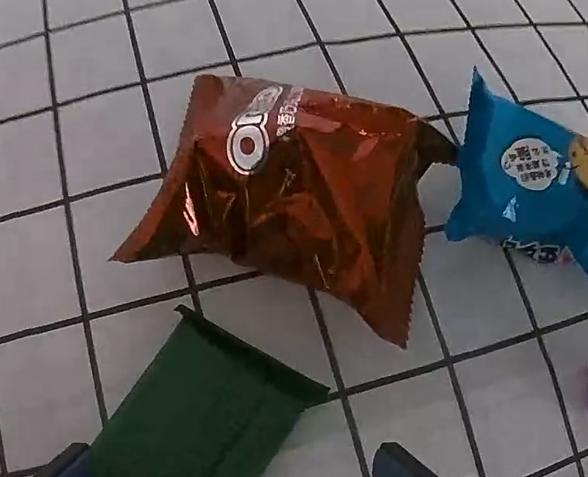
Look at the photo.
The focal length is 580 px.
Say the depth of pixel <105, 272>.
about 19.3 cm
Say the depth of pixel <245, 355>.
about 17.5 cm
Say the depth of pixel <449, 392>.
about 18.3 cm
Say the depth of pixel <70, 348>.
about 18.1 cm
